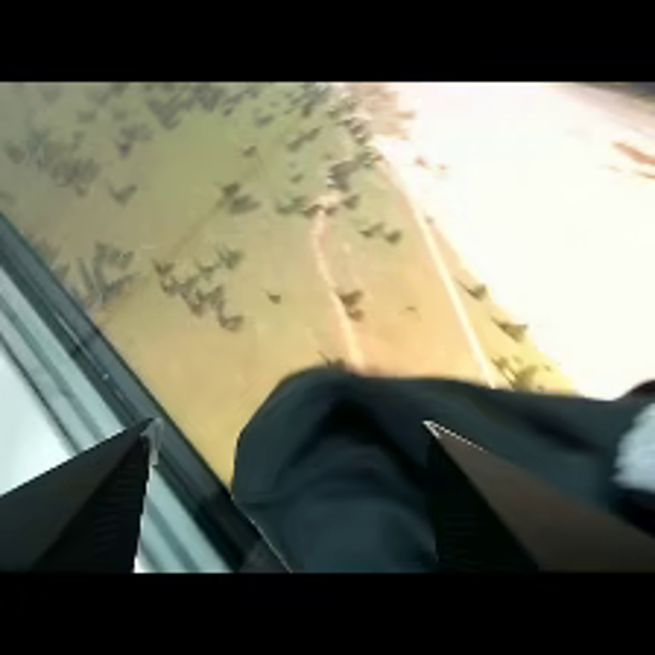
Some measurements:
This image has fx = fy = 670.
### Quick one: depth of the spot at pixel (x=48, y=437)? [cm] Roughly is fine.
54cm

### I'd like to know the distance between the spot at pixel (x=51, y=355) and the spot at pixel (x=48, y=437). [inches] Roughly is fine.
3in

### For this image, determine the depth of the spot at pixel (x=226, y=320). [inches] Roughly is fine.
20in

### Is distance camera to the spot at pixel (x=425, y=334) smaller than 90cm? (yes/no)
Yes

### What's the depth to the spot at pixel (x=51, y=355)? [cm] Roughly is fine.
58cm

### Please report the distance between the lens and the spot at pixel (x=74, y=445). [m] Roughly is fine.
0.53m

